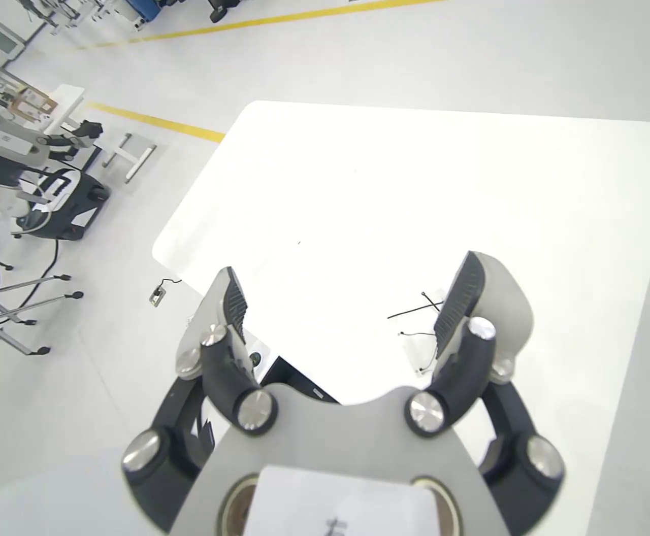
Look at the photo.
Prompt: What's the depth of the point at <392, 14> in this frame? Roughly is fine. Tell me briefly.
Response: The estimated depth of the point at <392, 14> from the camera is 175cm.

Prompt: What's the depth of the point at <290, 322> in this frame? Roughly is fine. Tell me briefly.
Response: The estimated depth of the point at <290, 322> from the camera is 44cm.

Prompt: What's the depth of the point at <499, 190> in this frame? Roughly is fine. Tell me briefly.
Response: The estimated depth of the point at <499, 190> from the camera is 38cm.

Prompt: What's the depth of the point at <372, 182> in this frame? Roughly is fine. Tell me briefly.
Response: The estimated depth of the point at <372, 182> from the camera is 48cm.

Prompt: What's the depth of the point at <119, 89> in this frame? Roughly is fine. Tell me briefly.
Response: The estimated depth of the point at <119, 89> from the camera is 316cm.

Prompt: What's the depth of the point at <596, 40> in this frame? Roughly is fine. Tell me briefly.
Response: The estimated depth of the point at <596, 40> from the camera is 111cm.

